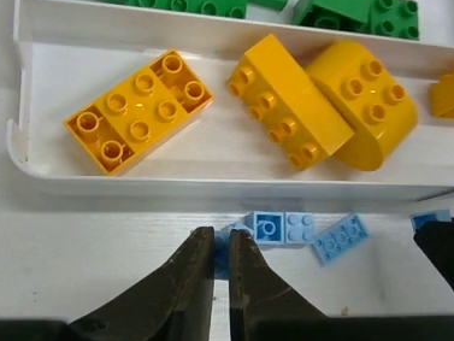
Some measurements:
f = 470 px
If x-coordinates increased from the right edge toward the left edge, would the small blue brick near <347, 234> have a lower x-coordinate than the small blue lego near <266, 223>? Format: JSON -> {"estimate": "yes"}
If I pad the canvas so the small blue brick near <347, 234> ends up centred, which side needs no padding, right or left? Format: JSON -> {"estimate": "left"}
